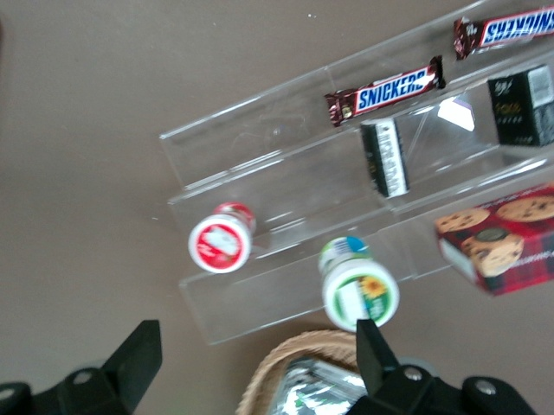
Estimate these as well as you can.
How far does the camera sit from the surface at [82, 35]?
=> 43.2 cm.
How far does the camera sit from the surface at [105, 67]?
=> 44.0 cm.
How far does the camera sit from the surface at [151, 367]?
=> 13.1 cm.
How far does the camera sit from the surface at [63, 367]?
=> 54.3 cm.
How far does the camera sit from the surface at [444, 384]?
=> 11.0 cm.
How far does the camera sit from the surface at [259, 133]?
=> 45.4 cm.
